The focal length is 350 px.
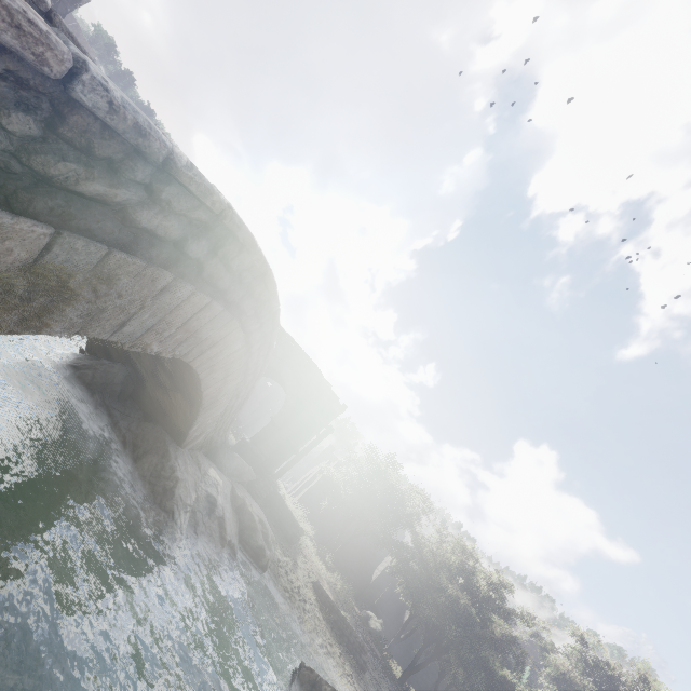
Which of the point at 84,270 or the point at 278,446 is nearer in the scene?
the point at 84,270

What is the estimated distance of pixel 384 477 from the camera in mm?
25359

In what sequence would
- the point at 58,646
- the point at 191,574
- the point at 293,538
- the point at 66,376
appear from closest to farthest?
the point at 58,646, the point at 66,376, the point at 191,574, the point at 293,538

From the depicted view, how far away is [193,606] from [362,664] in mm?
11051

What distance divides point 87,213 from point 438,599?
2250 centimetres

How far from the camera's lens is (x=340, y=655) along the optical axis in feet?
46.0

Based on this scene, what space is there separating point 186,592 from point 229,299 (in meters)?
8.11

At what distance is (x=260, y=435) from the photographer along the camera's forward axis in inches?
716

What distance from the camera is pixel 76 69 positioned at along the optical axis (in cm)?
161

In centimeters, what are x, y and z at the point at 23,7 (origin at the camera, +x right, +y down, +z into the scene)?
(-129, -136, 138)

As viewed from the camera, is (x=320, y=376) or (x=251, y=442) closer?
(x=251, y=442)

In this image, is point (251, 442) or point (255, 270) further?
point (251, 442)

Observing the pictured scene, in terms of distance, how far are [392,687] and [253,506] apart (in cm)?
1337

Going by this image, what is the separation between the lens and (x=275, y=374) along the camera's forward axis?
2039 centimetres

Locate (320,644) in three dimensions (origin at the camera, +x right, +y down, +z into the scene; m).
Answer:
(-0.97, 11.42, 13.21)

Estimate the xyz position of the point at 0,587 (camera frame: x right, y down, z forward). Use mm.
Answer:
(-4579, 3217, 4586)

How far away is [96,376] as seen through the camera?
8.00m

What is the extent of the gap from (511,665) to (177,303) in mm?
36311

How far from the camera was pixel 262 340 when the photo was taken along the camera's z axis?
6516 millimetres

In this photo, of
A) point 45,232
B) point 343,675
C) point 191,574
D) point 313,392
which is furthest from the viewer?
point 313,392

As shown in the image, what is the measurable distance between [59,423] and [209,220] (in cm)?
672

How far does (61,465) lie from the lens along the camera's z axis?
670 centimetres

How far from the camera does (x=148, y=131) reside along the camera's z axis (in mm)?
2027
